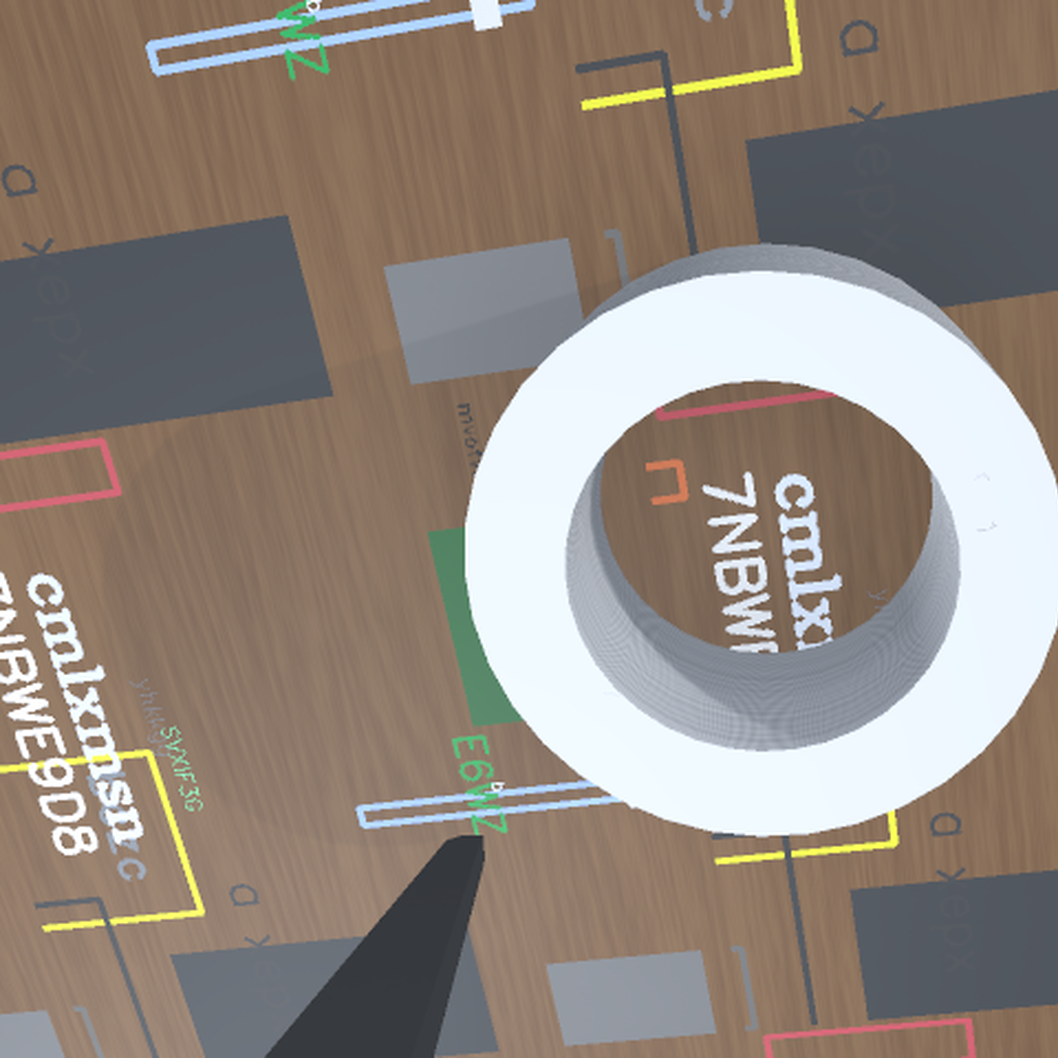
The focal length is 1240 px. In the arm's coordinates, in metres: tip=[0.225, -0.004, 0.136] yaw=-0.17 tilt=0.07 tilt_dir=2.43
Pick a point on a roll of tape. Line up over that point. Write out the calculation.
Roll of tape: pixel (741, 708)
Going straight down, the gripper lands at: (787, 495)
Offset right in the picture ≈ -0.009 m
Offset up in the picture ≈ -0.039 m
Picture right, in the arm's axes = (cos(yaw), sin(yaw)) = (cos(-0.17), sin(-0.17)) = (0.986, -0.169)
Picture up, in the arm's axes = (-sin(yaw), cos(yaw)) = (0.169, 0.986)
Move = offset right × picture right + offset up × picture up = -0.009 × (0.986, -0.169) + (-0.039) × (0.169, 0.986) = (-0.015, -0.037) m
Goal = tip + move = (0.225, -0.004) + (-0.015, -0.037) = (0.210, -0.041) m
Distance to move = √((-0.015)² + (-0.037)²) = 0.040 m
Lined up to begin with (within 0.02 m)? 0.040 ≥ 0.02, so no
